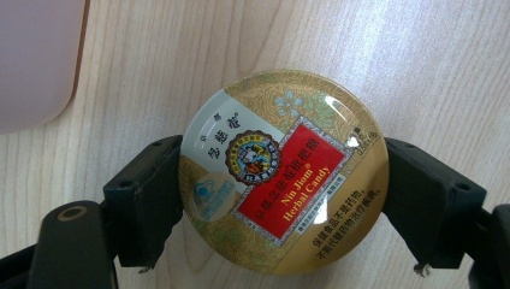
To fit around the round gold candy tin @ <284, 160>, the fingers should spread 6.2cm.
